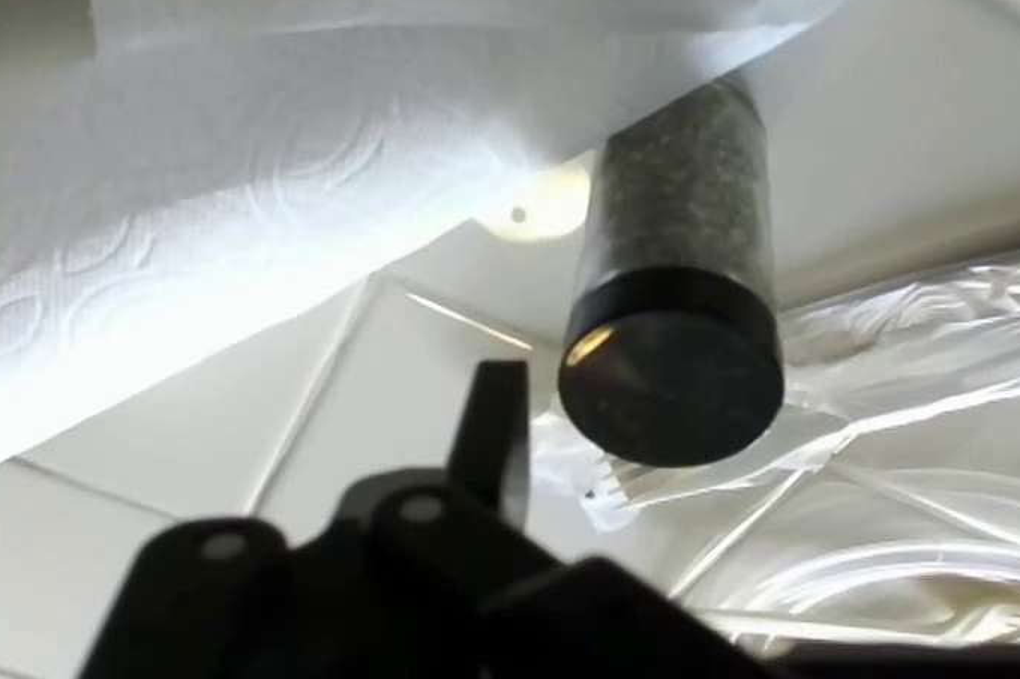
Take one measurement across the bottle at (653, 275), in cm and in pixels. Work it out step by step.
Physical size ≈ 3.9 cm
Edges: (578, 281), (771, 266)
Apparent size = √((771 − 578)² + (281 − 266)²) = 194 px
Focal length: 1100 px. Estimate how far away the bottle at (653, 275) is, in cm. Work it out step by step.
Distance = focal length × physical size / apparent size = 1100 × 3.9 / 194 = 22.1 cm
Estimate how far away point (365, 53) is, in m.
0.23
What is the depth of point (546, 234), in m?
0.31
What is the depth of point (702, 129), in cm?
25.0
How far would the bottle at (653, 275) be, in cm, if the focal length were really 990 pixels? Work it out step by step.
Distance = focal length × physical size / apparent size = 990 × 3.9 / 194 = 19.9 cm
